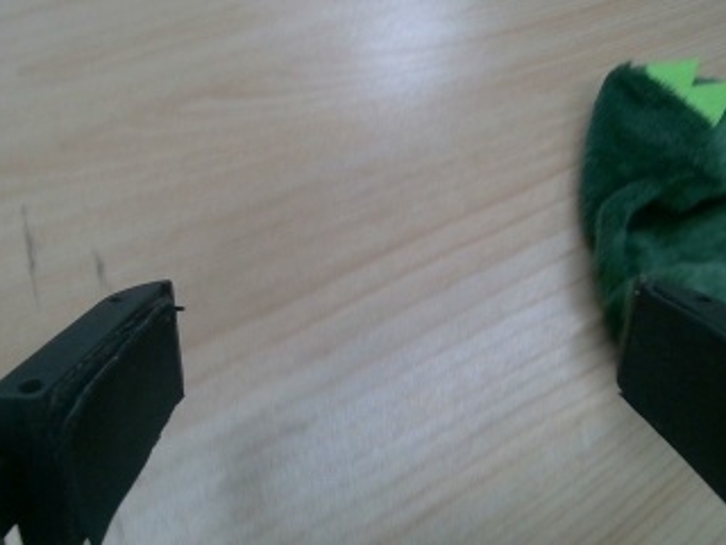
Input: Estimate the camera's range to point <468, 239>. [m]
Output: Depth: 0.173 meters.
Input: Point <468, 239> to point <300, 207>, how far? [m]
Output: About 0.061 meters apart.
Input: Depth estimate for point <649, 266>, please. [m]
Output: I'd say 0.161 meters.
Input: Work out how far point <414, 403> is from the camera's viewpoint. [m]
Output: 0.143 meters.
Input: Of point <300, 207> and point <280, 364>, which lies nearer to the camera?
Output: Looks like point <280, 364>.
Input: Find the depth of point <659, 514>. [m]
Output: Its depth is about 0.131 meters.
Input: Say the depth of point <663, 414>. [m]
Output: Maybe 0.089 meters.
